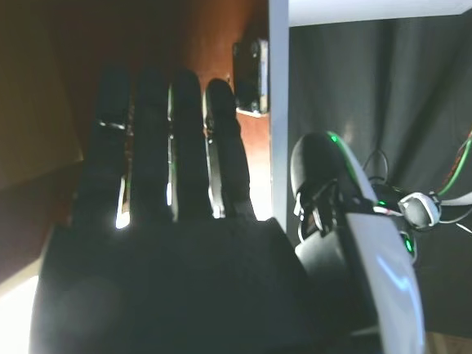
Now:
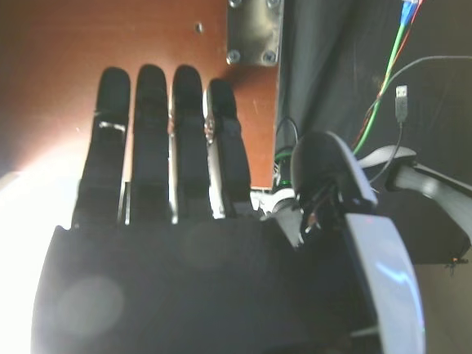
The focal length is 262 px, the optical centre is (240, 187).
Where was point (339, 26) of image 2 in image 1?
[434, 82]
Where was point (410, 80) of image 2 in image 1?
out of view
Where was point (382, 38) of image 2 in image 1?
out of view
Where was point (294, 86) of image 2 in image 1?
[387, 135]
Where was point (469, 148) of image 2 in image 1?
out of view
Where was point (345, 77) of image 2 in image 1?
[440, 128]
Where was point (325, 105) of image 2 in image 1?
[419, 154]
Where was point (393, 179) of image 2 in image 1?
out of view
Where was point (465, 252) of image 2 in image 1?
out of view
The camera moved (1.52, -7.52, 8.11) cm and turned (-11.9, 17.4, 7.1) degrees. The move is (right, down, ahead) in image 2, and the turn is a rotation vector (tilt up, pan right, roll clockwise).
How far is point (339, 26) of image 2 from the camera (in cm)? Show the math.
Match in image 1: (434, 82)
Lens distortion: too large to triangulate
Depth by eye ≈ 59.3 cm
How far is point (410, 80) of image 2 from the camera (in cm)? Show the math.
Match in image 1: out of view, so can't triangulate
Depth by eye ≈ 66.5 cm
